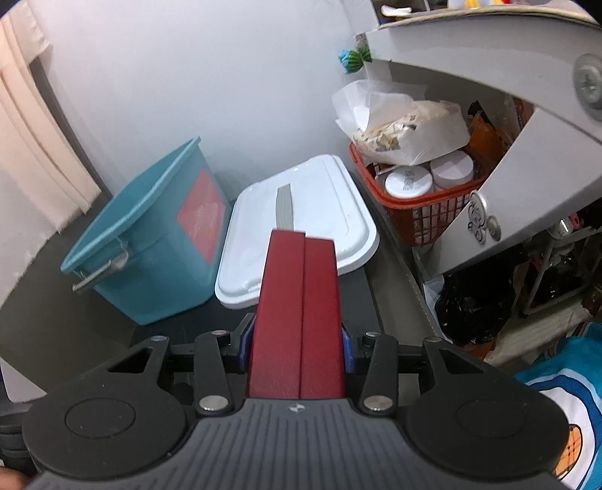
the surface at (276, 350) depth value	0.095 meters
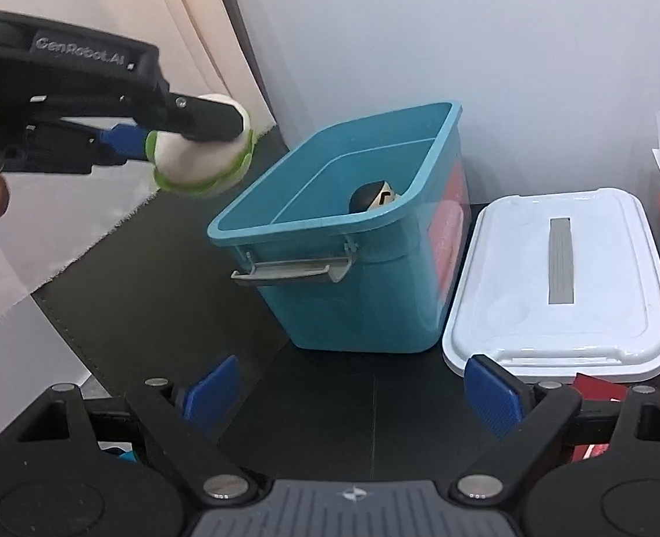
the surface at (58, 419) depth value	0.077 meters
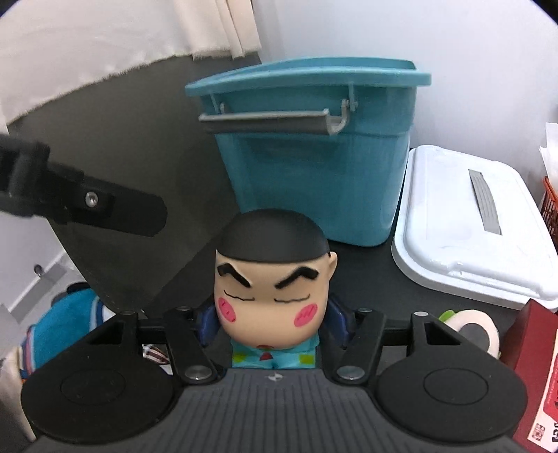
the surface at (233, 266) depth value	0.097 meters
